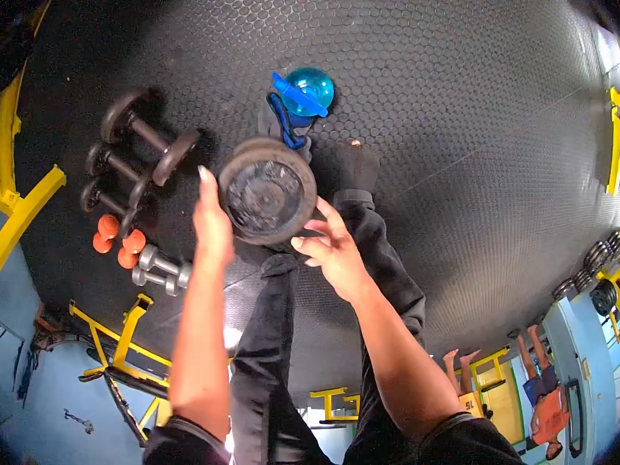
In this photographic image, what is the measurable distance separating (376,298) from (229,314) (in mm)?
970

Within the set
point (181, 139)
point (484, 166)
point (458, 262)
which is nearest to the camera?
point (181, 139)

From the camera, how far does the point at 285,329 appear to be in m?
0.562

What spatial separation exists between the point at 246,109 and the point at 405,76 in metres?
0.343

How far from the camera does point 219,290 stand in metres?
0.286

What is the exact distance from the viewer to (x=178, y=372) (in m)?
0.229

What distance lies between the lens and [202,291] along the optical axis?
26.8 centimetres

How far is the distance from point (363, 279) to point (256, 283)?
25.24 inches

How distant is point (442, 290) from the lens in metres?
0.945

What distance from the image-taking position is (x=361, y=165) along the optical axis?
21.18 inches

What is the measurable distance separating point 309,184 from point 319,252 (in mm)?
94

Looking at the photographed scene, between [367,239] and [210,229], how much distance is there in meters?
0.309

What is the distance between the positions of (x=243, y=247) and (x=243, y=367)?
15.67 inches

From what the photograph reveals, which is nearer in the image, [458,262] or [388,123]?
[388,123]

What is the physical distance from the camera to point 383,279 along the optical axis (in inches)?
16.37

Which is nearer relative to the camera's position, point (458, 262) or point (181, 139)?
point (181, 139)

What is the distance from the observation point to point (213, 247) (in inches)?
10.94

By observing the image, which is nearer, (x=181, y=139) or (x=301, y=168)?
(x=301, y=168)

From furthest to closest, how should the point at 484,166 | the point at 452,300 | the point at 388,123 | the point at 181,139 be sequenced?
the point at 452,300 → the point at 484,166 → the point at 388,123 → the point at 181,139

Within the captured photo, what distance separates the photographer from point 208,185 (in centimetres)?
27.2

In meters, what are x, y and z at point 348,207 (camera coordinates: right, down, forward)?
(0.094, -0.060, 0.573)

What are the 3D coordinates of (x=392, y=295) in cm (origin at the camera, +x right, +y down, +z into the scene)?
(14.6, 11.1, 39.6)

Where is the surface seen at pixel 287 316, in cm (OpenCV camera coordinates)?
(-5.9, 21.7, 59.2)
